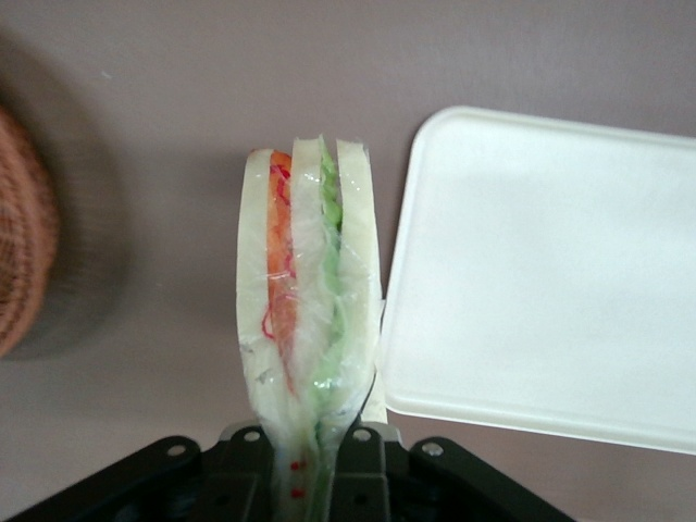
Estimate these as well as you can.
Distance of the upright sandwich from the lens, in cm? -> Its depth is about 12.3 centimetres.
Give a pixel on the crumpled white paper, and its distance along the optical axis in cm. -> I can't tell, because I don't see any crumpled white paper.
